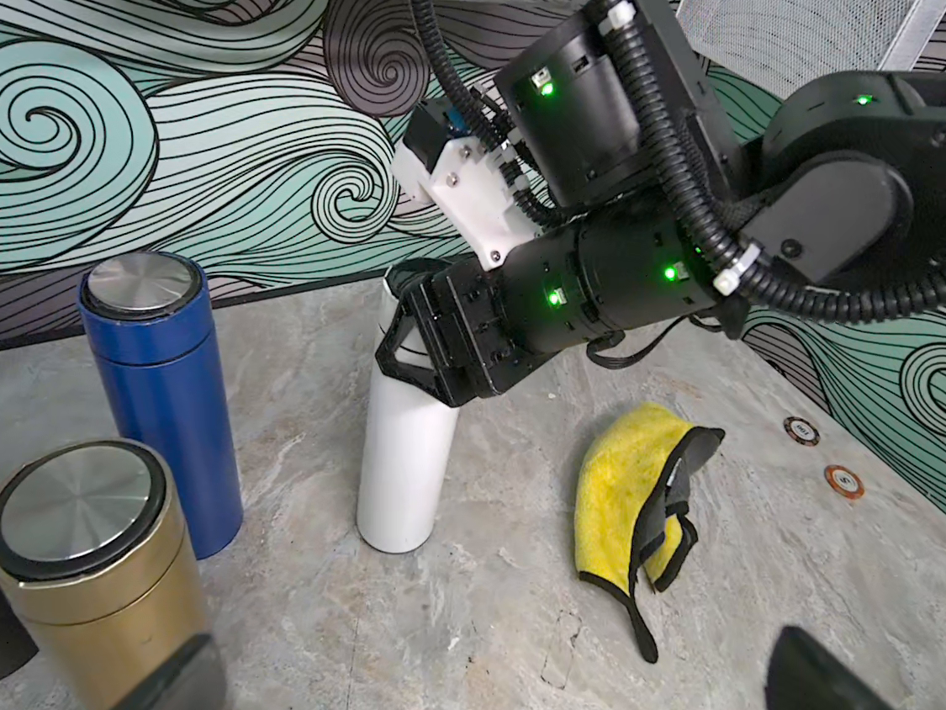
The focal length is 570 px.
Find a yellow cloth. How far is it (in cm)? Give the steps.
Pixel: (632, 528)
Opposite edges: (575, 513), (693, 543)
Size in pixels = sqrt((693 - 575)^2 + (543 - 513)^2) = 122 px
Actual size: about 10.4 cm
Depth = focal length * actual size / size in pixels = 570 * 10.4 / 122 = 48.6 cm
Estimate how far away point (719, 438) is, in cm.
56.7
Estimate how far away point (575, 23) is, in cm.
21.6
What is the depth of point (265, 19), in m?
0.545
